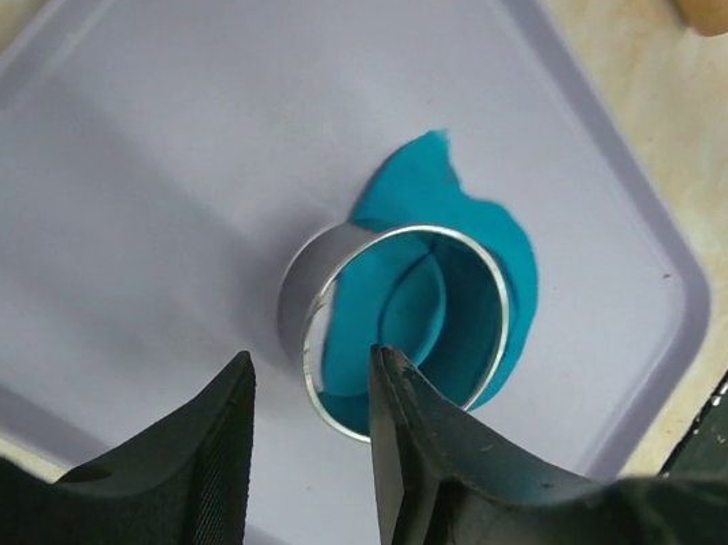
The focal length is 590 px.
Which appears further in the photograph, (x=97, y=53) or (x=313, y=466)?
(x=313, y=466)

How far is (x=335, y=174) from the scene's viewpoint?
0.20 metres

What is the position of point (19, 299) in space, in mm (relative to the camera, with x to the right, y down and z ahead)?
(-98, 8, 160)

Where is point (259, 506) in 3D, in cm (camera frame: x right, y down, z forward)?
(-3.9, 8.6, 21.1)

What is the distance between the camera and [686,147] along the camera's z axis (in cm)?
29.7

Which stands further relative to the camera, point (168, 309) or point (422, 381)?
point (168, 309)

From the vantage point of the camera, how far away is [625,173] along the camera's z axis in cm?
27.3

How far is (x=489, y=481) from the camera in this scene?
0.07 metres

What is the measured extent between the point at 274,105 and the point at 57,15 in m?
0.07

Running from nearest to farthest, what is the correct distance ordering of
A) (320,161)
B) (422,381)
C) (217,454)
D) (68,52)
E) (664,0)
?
(217,454) → (422,381) → (68,52) → (320,161) → (664,0)

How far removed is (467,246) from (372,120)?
0.179 ft

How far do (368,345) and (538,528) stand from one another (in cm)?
17.3

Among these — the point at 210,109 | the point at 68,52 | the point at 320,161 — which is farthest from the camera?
the point at 320,161

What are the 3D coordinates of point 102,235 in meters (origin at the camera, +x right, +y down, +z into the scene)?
(-0.077, -0.011, 0.168)

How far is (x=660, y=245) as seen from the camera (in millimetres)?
298

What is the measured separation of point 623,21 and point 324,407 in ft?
0.68

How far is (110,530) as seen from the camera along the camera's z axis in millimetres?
42

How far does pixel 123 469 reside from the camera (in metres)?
0.07

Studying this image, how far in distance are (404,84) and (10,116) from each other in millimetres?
126

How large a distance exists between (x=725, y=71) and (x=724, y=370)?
0.17 metres

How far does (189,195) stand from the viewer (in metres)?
0.18

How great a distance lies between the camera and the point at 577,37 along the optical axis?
0.817 ft
